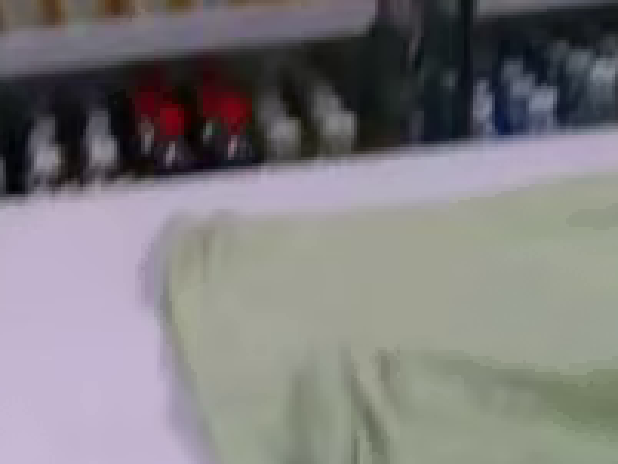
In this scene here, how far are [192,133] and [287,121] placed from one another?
120 millimetres

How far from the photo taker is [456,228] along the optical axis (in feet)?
1.502

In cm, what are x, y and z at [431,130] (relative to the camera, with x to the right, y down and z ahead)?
(14.3, -11.6, 123.1)

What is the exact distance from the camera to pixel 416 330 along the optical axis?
1.245ft

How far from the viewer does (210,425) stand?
1.082ft

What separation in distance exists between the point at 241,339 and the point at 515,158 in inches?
8.48

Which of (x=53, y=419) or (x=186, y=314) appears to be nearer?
(x=53, y=419)

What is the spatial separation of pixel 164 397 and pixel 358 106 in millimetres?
1038

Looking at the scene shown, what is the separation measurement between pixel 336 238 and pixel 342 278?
3.7 cm

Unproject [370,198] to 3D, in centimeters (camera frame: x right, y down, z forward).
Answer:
(2.9, -1.5, 49.6)

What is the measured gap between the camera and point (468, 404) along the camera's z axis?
33.8 cm

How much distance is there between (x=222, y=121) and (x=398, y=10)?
0.245 meters

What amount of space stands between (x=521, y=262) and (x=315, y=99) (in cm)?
96.3

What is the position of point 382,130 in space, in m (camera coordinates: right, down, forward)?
(0.090, -0.122, 1.294)

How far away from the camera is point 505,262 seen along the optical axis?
0.428 meters

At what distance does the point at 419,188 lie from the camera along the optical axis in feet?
1.644

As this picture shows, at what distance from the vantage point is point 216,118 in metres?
1.266

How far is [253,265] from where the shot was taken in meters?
0.434

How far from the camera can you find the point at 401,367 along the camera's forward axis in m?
0.358
